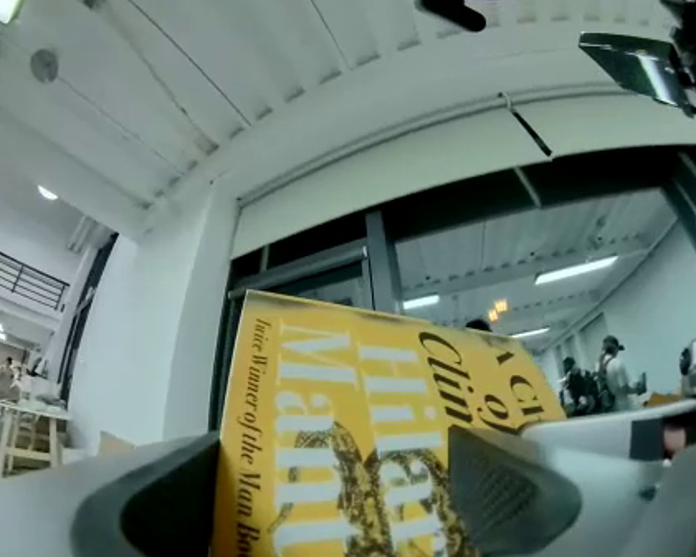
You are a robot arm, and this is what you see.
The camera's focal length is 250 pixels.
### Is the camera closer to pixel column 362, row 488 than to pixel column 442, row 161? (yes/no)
yes

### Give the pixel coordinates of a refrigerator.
not visible

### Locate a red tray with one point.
red tray not visible

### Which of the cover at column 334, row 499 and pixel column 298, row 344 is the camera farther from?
pixel column 298, row 344

